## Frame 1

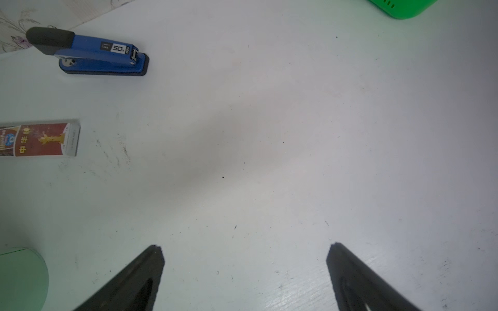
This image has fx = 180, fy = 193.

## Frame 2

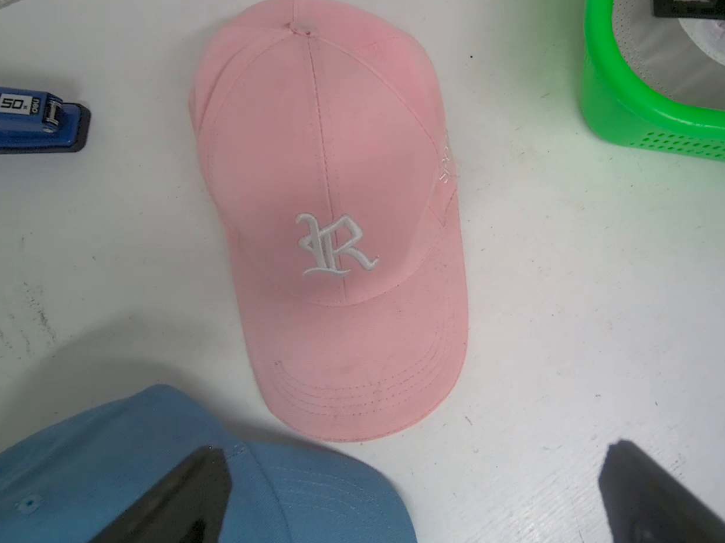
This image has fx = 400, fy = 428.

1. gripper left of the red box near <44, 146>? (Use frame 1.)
No.
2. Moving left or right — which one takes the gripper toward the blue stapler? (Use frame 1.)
left
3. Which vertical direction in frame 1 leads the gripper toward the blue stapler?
up
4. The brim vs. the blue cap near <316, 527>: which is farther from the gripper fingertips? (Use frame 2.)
blue cap
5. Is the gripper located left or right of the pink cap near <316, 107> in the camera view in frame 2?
right
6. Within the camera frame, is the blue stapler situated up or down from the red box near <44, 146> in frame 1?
up
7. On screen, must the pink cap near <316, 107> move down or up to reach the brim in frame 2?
down
